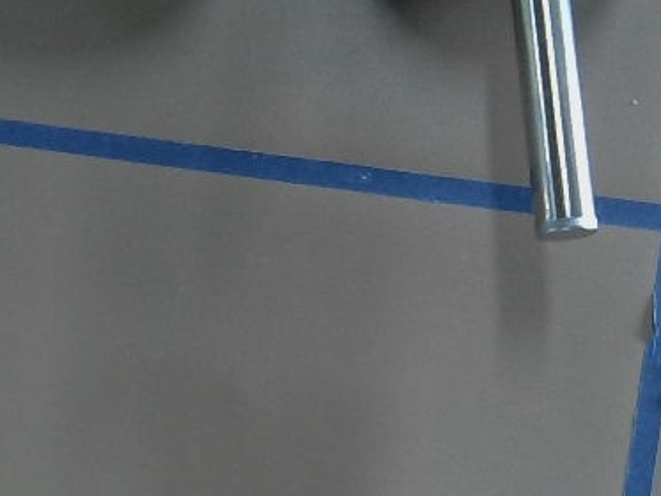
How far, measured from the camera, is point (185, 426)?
31.6 cm

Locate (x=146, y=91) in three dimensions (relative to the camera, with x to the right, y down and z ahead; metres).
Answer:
(-0.072, -0.061, 0.326)

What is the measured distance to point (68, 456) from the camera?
1.047 ft

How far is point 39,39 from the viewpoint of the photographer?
1.085 ft

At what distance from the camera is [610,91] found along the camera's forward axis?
31.0 centimetres

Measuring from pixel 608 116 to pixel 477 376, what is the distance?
109mm

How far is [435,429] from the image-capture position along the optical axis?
308 mm

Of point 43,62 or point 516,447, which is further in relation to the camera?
point 43,62

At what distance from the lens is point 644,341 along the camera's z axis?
0.303 m

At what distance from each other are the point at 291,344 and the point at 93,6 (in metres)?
0.154

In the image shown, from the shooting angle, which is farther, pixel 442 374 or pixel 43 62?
pixel 43 62

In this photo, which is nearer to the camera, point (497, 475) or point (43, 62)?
point (497, 475)

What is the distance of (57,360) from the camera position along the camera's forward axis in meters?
0.322

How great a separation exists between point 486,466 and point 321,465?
0.206 ft

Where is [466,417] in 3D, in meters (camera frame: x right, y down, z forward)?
(0.052, 0.064, 0.307)

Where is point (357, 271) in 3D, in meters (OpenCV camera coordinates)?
(0.010, 0.009, 0.314)

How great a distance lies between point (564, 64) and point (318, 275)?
0.117 meters

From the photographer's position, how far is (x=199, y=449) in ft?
1.033

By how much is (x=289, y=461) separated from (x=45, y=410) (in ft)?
0.325

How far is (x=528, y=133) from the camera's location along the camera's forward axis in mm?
265

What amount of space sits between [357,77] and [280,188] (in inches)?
2.03
